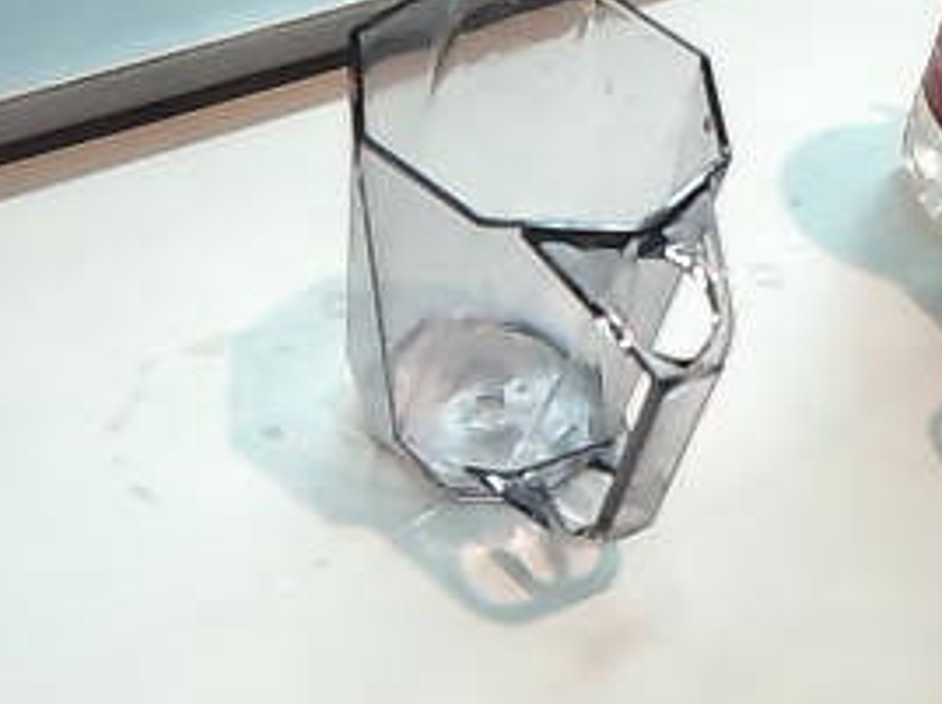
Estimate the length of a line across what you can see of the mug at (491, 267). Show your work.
Actual size ≈ 8.1 cm
Edge pixels: (348, 267), (726, 267)
Size in the image = 726 − 348 = 378 px
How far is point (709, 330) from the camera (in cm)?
32.5
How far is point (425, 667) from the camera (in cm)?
35.6
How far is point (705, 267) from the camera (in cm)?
32.0
